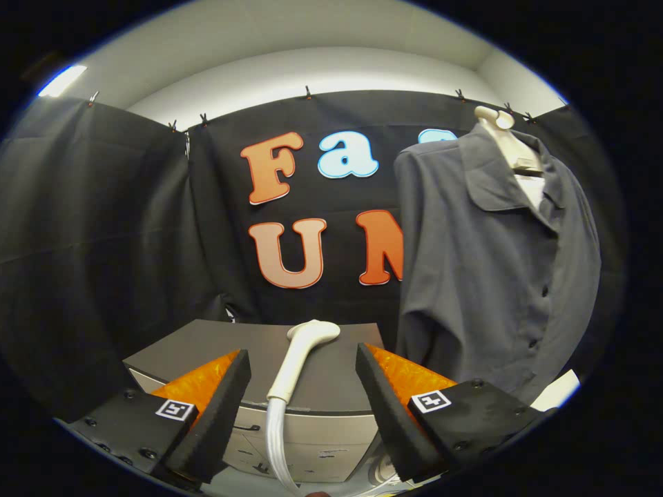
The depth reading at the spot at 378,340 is 448 millimeters.
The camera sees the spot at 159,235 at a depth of 732 millimeters.
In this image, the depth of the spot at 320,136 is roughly 894 millimeters.
